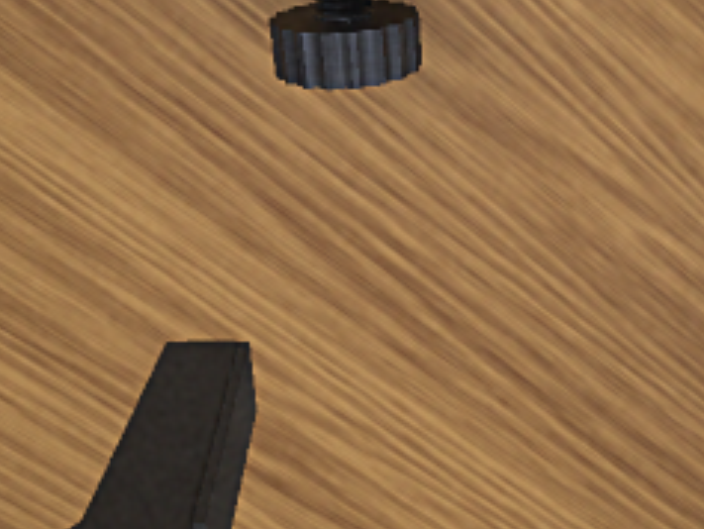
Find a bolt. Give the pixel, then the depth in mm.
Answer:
[343, 13], 253 mm

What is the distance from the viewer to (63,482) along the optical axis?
35.2cm

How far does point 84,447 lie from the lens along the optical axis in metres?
0.345

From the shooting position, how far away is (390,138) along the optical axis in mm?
293

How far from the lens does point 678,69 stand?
0.282 m

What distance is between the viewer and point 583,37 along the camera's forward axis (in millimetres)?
278

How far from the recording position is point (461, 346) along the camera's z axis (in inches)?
12.78

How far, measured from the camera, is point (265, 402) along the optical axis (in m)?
0.336
